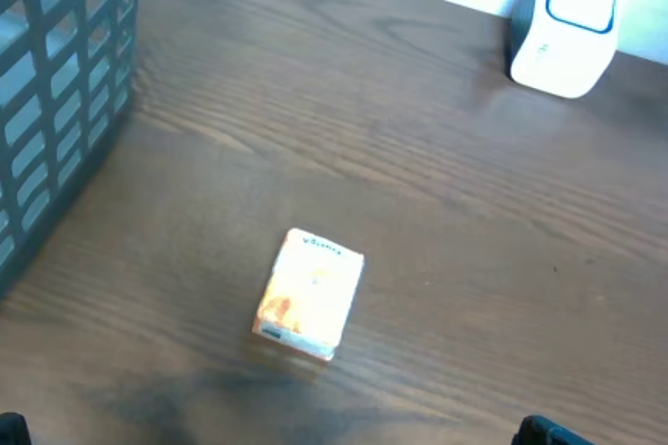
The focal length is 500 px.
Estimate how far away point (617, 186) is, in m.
0.460
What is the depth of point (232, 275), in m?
0.334
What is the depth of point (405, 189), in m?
0.406
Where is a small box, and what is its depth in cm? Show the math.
Location: (306, 302)
Endpoints: (291, 347), (328, 240)
Size in the image = √((328 − 291)² + (347 − 240)²) = 113 px
Real size ≈ 7.4 cm
Distance = focal length × real size / size in the image = 500 × 7.4 / 113 = 32.7 cm
